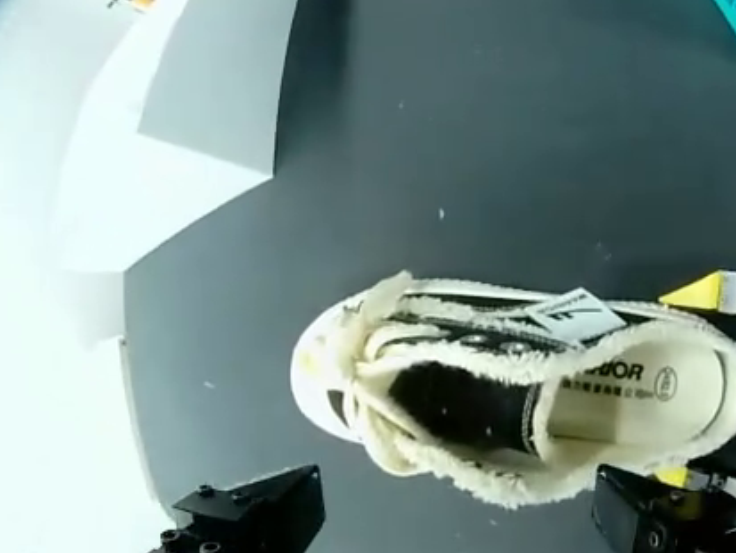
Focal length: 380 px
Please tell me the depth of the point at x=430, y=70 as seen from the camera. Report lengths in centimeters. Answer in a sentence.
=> The camera is 25.7 centimetres from the point at x=430, y=70.
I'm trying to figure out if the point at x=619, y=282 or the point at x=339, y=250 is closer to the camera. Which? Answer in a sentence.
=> It looks like the point at x=619, y=282 is nearer.
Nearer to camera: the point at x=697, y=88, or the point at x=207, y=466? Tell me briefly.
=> The point at x=697, y=88, by the look of it.
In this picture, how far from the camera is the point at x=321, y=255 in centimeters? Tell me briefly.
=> About 28.8 centimetres from the camera.
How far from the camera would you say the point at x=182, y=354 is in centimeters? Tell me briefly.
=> Somewhere near 39.3 centimetres.
